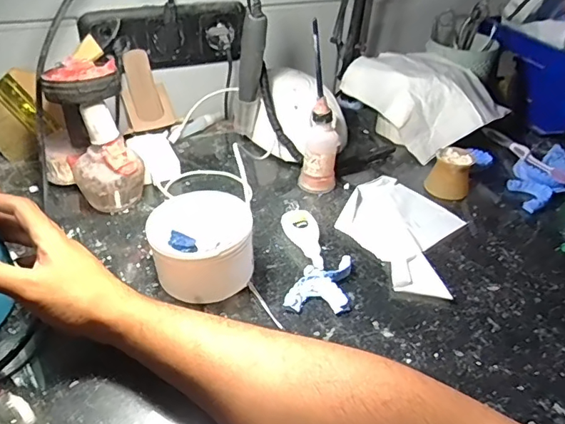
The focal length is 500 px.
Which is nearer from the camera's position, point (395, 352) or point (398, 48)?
point (395, 352)

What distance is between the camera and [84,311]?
0.36m

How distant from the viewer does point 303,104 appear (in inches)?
24.65

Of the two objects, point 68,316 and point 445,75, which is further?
point 445,75

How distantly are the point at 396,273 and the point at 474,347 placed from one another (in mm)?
98

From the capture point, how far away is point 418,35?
80.3cm

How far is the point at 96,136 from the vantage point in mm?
502

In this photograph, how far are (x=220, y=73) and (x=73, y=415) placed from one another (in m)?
0.50

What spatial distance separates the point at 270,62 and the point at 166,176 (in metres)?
0.27

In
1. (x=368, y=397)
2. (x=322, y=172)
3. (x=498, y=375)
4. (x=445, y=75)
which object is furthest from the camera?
(x=445, y=75)

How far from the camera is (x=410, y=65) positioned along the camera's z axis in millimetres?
667

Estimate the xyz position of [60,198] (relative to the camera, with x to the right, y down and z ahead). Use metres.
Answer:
(-0.266, -0.016, 0.587)

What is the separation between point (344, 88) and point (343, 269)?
0.32 m

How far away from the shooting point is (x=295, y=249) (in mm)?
513

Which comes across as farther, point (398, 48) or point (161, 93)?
point (398, 48)

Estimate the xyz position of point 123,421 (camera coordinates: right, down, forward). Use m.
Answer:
(-0.115, 0.151, 0.347)

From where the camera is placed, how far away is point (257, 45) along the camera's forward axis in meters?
0.57

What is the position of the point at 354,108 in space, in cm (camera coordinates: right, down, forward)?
(10.9, -15.6, 76.3)

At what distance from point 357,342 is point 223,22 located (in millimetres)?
483

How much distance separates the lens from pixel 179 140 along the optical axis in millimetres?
670

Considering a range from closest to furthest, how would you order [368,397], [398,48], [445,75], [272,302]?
[368,397] → [272,302] → [445,75] → [398,48]

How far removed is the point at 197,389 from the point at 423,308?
225mm

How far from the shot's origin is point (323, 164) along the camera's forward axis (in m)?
0.58
